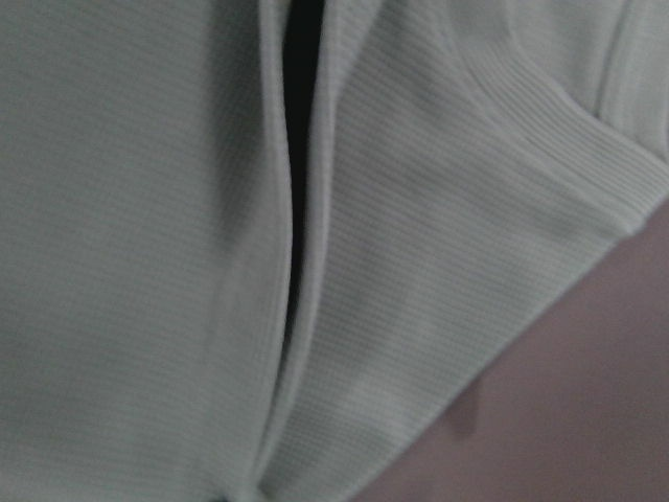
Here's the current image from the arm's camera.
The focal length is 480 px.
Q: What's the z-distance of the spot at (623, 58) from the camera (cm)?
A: 15.3 cm
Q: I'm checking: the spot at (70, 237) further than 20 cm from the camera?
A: no
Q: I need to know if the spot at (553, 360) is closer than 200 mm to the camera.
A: yes
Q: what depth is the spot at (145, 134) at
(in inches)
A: 5.1 in
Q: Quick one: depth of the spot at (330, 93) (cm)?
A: 13.7 cm
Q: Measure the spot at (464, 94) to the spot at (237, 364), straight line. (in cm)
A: 10.6 cm
